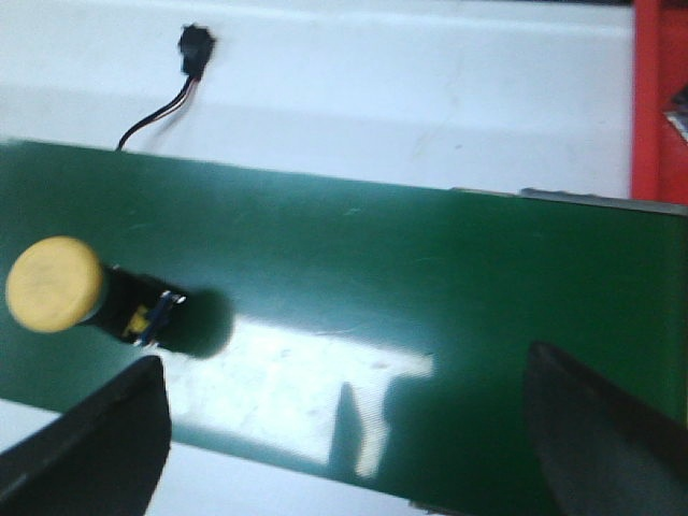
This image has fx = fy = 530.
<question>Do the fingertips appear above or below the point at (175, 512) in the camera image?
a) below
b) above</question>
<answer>b</answer>
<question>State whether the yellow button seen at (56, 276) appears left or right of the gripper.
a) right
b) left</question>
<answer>b</answer>
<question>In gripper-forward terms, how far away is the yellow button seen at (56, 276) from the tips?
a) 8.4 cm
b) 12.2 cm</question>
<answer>a</answer>
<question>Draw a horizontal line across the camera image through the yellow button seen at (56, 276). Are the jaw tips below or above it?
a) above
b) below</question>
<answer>b</answer>
